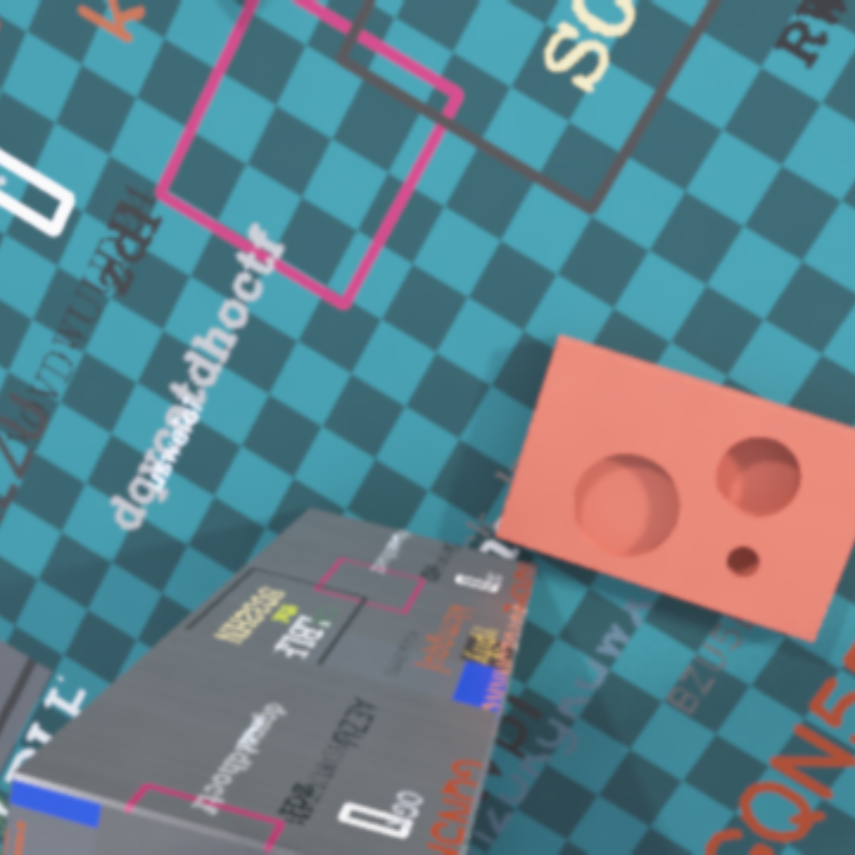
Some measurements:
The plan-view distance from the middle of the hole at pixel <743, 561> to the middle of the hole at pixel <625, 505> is 1.6 inches.
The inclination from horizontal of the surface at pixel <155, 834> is 0°.
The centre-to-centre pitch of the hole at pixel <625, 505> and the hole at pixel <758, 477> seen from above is 1.7 inches.
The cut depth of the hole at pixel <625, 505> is 0.2 inches.
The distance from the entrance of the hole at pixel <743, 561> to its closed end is 0.3 inches.
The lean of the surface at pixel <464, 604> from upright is 0°.
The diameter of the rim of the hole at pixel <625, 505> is 1.4 inches.
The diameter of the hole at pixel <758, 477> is 1.0 inches.
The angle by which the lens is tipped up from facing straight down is 15°.
